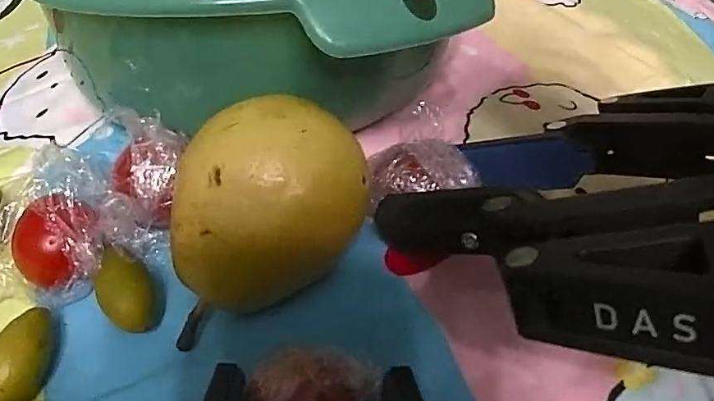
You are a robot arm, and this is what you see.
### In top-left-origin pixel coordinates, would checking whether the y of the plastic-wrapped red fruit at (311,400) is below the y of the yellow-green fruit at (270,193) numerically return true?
no

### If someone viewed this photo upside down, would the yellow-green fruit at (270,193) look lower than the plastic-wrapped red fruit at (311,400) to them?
yes

